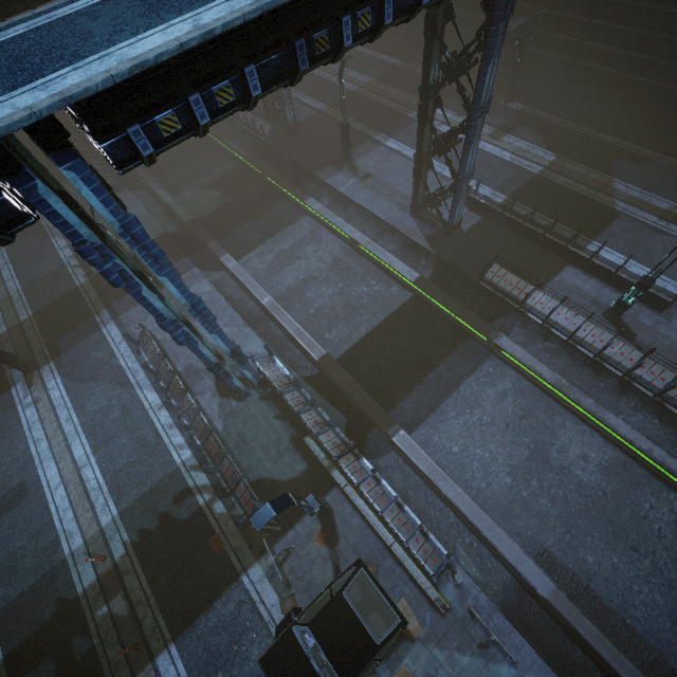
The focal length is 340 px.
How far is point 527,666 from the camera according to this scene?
10156 mm

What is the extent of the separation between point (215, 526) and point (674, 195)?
91.5ft

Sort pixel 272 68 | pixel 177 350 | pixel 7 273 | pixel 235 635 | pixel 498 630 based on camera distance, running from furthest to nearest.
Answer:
pixel 7 273 → pixel 177 350 → pixel 235 635 → pixel 498 630 → pixel 272 68

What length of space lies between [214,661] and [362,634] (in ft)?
18.8

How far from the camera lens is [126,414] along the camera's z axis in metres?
15.9

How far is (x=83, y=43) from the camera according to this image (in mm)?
6121

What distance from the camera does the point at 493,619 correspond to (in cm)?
1077

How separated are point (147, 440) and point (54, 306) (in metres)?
11.4

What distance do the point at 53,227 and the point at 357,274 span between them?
850 inches

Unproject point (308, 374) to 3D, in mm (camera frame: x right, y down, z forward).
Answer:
(-1478, 1789, 16594)

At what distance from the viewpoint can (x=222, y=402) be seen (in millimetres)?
15555

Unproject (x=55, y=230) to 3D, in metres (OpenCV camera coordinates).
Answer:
(-19.54, -7.49, 23.38)

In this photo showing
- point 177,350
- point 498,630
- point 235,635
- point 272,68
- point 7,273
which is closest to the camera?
point 272,68

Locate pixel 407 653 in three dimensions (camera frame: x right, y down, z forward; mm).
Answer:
(2175, 9878, 10625)

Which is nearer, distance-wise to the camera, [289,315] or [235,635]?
[235,635]

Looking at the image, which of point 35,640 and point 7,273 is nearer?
point 35,640

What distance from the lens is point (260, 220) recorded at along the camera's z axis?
903 inches

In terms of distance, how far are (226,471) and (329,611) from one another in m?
6.33

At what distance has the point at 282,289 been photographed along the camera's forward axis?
19797 millimetres

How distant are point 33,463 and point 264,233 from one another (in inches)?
666

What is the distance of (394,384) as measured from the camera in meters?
16.1

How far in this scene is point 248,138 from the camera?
26.9 meters

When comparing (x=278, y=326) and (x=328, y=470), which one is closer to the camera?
(x=328, y=470)
